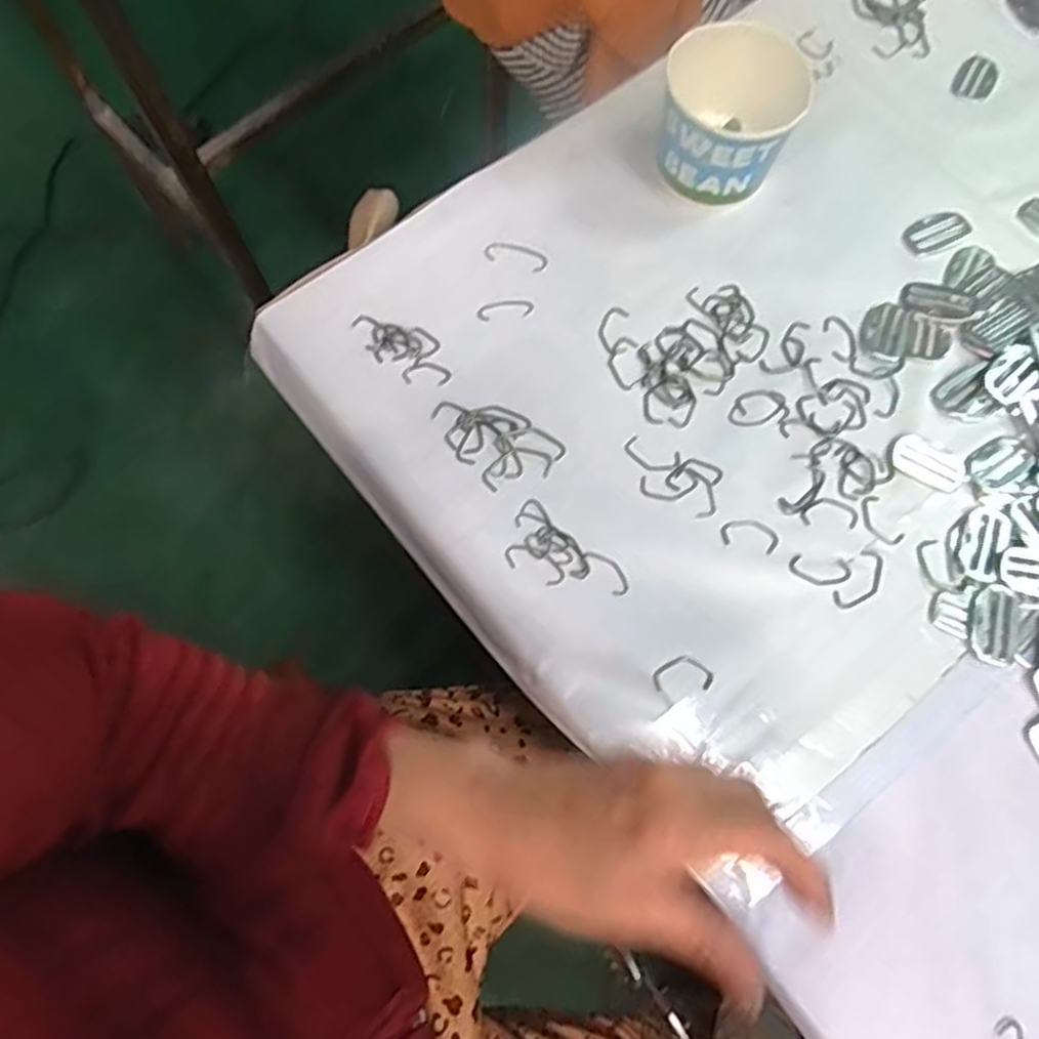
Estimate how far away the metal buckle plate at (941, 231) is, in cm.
52.5
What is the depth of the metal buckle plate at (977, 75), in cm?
57.0
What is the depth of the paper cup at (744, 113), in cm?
50.7
